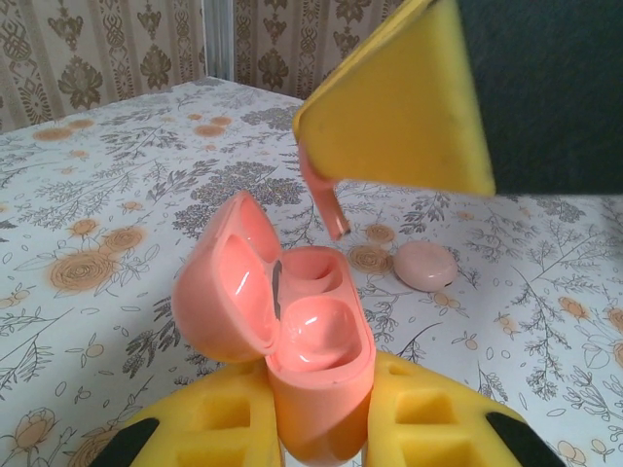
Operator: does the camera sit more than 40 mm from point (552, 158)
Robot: Yes
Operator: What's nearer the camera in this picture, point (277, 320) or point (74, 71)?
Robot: Point (277, 320)
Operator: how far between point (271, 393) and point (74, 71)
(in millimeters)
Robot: About 617 mm
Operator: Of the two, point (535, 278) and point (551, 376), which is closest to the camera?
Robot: Point (551, 376)
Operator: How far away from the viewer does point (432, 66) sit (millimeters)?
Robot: About 64 mm
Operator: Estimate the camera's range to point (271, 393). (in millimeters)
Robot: About 70 mm
